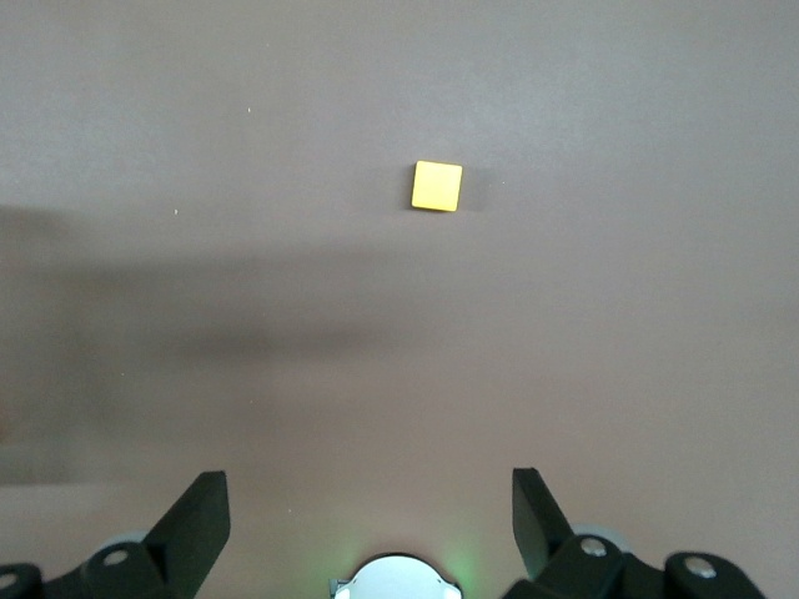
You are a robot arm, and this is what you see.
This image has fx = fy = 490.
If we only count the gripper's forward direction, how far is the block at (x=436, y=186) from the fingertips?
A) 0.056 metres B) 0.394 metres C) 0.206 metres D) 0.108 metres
B
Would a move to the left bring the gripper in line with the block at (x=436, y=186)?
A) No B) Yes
A
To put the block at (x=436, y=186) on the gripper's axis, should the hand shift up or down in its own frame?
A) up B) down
A
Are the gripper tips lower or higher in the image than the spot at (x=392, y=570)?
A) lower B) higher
B
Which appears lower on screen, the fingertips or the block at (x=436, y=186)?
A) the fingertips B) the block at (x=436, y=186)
A
